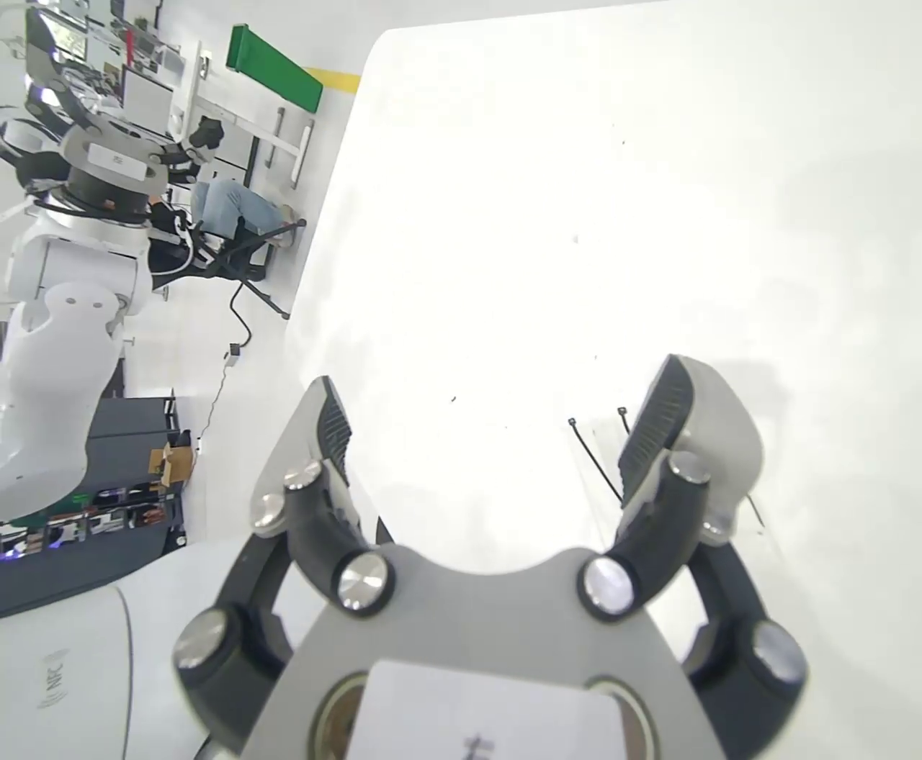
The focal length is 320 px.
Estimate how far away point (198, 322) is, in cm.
347.3
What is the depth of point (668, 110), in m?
0.239
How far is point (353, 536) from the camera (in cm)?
7.1
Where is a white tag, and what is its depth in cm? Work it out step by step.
Position in the image: (418, 711)
Endpoints: (359, 710), (619, 710)
Apparent size = 619 - 359 = 260 px
Physical size ≈ 3.5 cm
Depth = focal length × physical size / apparent size = 320 × 3.5 / 260 = 4.3 cm
